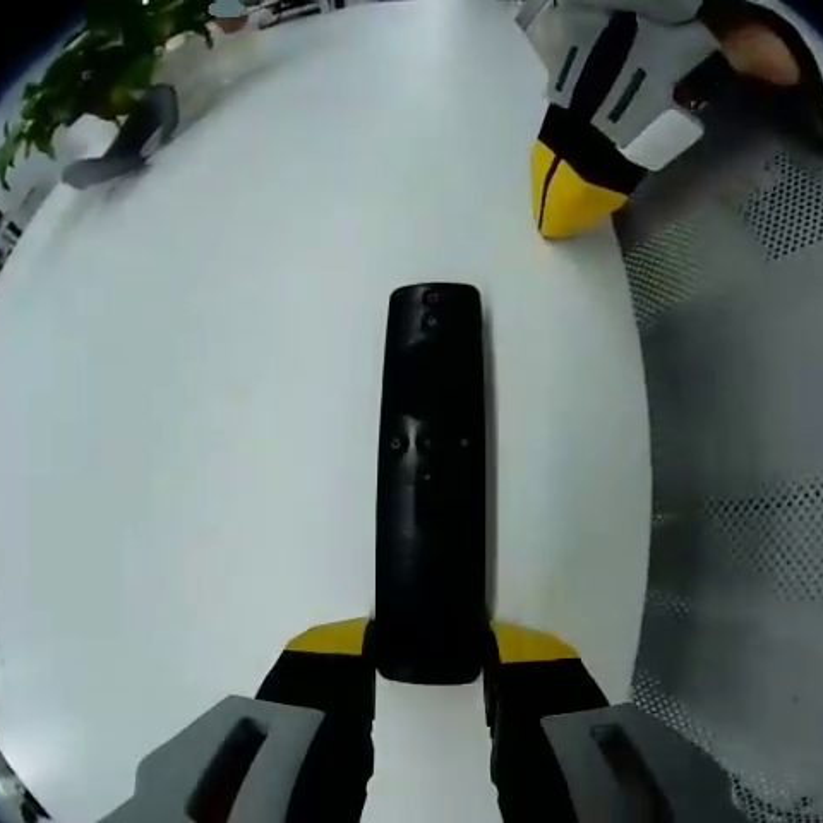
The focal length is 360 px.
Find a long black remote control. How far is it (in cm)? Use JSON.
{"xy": [429, 635], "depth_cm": 9.8}
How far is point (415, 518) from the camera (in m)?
0.105
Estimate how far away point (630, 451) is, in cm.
13.0
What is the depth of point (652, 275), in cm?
14.7
